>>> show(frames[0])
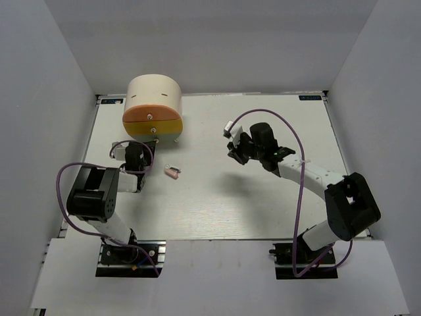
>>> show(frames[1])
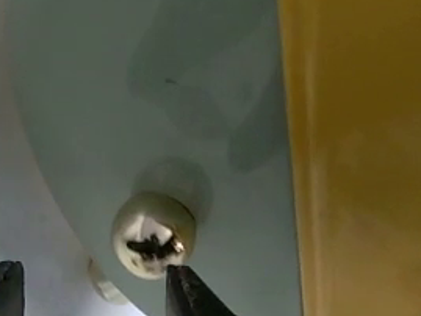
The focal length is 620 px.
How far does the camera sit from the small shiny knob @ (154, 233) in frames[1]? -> 155 mm
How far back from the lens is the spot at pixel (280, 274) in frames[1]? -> 162 mm
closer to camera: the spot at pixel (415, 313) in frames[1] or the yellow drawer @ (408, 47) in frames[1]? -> The yellow drawer @ (408, 47) in frames[1]
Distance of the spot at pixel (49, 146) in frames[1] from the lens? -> 157 mm
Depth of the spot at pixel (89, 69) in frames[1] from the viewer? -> 133 mm
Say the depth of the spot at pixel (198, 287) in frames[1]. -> 123 mm
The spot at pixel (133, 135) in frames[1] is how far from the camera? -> 142 mm
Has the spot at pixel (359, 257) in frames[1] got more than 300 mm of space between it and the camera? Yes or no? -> No
